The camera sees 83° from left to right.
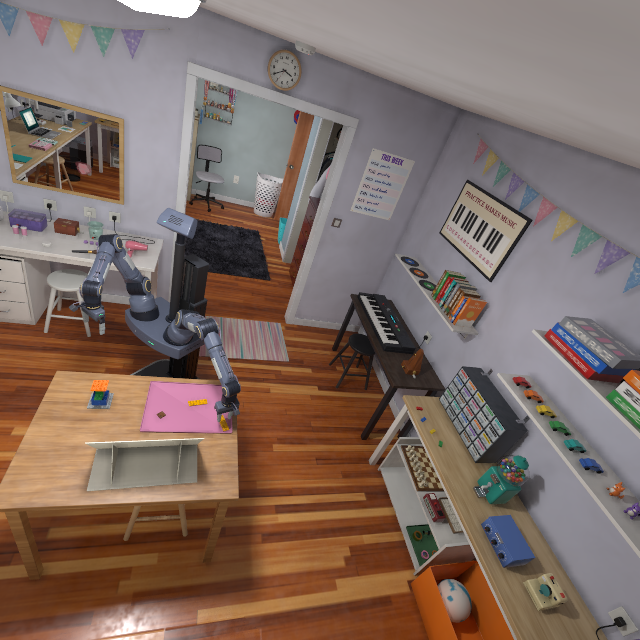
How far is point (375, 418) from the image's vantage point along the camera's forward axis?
2.886 m

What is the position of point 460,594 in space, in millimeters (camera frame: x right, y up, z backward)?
(810, -1583, -2093)

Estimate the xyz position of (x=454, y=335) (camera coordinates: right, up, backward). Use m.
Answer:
(1.025, -0.118, -2.766)

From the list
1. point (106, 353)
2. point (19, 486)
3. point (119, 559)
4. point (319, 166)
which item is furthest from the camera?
point (319, 166)

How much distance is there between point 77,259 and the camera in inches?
103.59

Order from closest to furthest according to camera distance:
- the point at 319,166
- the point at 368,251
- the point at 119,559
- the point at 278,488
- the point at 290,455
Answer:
the point at 119,559
the point at 278,488
the point at 290,455
the point at 368,251
the point at 319,166

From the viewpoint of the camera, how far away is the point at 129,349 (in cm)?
306.8

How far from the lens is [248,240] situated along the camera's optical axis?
5334 mm

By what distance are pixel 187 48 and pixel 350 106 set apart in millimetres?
1206

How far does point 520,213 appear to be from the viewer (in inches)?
90.72

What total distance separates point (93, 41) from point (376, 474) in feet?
11.683

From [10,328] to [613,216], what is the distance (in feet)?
13.421

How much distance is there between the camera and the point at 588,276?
6.150ft

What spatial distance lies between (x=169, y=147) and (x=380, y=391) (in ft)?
9.195

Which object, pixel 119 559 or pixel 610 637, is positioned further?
pixel 119 559

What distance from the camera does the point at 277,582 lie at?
2.051m

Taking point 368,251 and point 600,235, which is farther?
point 368,251

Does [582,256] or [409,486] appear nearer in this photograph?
[582,256]

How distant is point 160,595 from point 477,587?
1824mm

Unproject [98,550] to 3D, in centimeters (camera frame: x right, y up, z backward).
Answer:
(-117.3, -122.1, -192.2)

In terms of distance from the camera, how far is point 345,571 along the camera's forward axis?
2.203 m

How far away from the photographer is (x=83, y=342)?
298.1 cm

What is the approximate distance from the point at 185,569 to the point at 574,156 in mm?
3126
